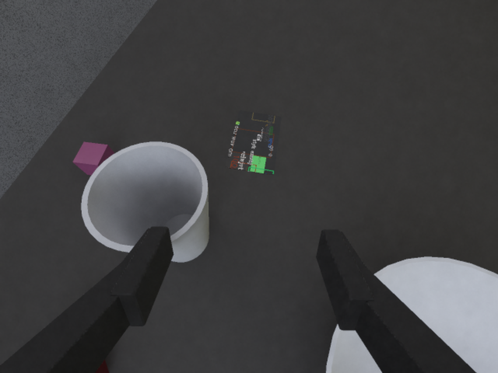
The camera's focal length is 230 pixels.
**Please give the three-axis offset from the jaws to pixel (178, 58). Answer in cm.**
10.4 left / 8.0 up / 29.4 forward

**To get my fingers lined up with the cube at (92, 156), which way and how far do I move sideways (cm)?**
15.1 left

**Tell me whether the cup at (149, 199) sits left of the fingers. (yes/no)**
yes

